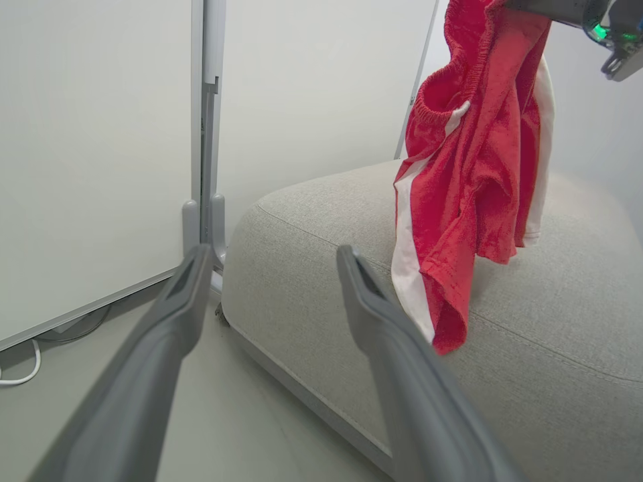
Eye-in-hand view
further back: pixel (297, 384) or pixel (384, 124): pixel (384, 124)
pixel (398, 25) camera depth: 112.9cm
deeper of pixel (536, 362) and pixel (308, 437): pixel (308, 437)
